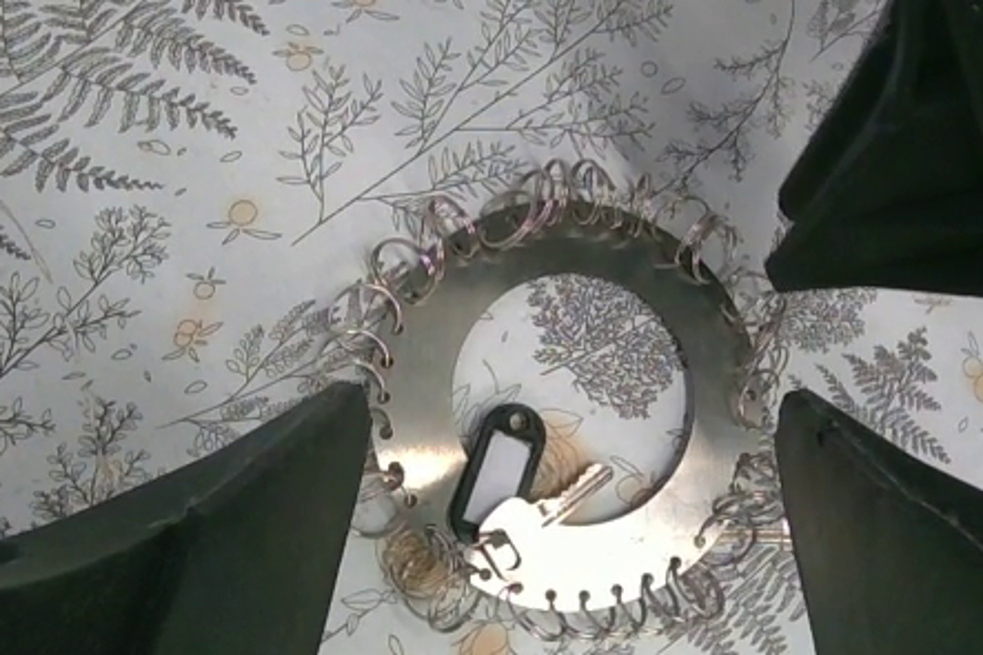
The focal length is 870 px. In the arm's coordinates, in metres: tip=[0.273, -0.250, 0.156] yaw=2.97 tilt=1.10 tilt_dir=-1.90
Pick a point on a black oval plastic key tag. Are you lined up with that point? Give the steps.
Black oval plastic key tag: at (511, 440)
Going straight down, the gripper lands at: (433, 439)
Error right in the picture ≈ 0.024 m
Error up in the picture ≈ 0.000 m
Picture right, in the arm's axes = (cos(yaw), sin(yaw)) = (cos(2.97), sin(2.97)) = (-0.985, 0.171)
Picture up, in the arm's axes = (-sin(yaw), cos(yaw)) = (-0.171, -0.985)
Move = error right × picture right + error up × picture up = 0.024 × (-0.985, 0.171) + 0.000 × (-0.171, -0.985) = (-0.024, 0.004) m
Goal = tip + move = (0.273, -0.250) + (-0.024, 0.004) = (0.249, -0.246) m
Distance to move = √((-0.024)² + 0.004²) = 0.024 m
Lined up (within 0.02 m)? 0.024 ≥ 0.02, so no
